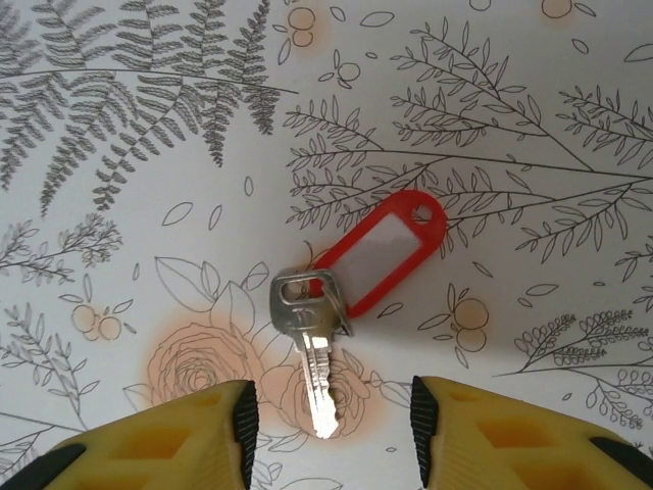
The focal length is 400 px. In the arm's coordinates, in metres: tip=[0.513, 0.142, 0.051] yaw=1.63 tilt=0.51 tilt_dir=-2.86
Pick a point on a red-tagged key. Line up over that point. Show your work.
Red-tagged key: at (306, 327)
Where the gripper would land: (346, 362)
Error right in the picture ≈ -0.011 m
Error up in the picture ≈ 0.012 m
Picture right, in the arm's axes = (cos(yaw), sin(yaw)) = (cos(1.63), sin(1.63)) = (-0.059, 0.998)
Picture up, in the arm's axes = (-sin(yaw), cos(yaw)) = (-0.998, -0.059)
Move = error right · picture right + error up · picture up = -0.011 · (-0.059, 0.998) + 0.012 · (-0.998, -0.059) = (-0.011, -0.012) m
Target = tip + move = (0.513, 0.142) + (-0.011, -0.012) = (0.502, 0.130) m
Length of the move = √((-0.011)² + (-0.012)²) = 0.016 m
Lined up before the move (within 0.02 m)? 0.016 < 0.02, so yes
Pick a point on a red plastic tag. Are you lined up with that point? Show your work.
Red plastic tag: at (385, 250)
Where the gripper would land: (346, 362)
Error right in the picture ≈ 0.013 m
Error up in the picture ≈ 0.035 m
Picture right, in the arm's axes = (cos(yaw), sin(yaw)) = (cos(1.63), sin(1.63)) = (-0.059, 0.998)
Picture up, in the arm's axes = (-sin(yaw), cos(yaw)) = (-0.998, -0.059)
Move = error right · picture right + error up · picture up = 0.013 · (-0.059, 0.998) + 0.035 · (-0.998, -0.059) = (-0.036, 0.011) m
Target = tip + move = (0.513, 0.142) + (-0.036, 0.011) = (0.477, 0.153) m
Length of the move = √((-0.036)² + 0.011²) = 0.038 m
Lined up (within 0.02 m)? 0.038 ≥ 0.02, so no
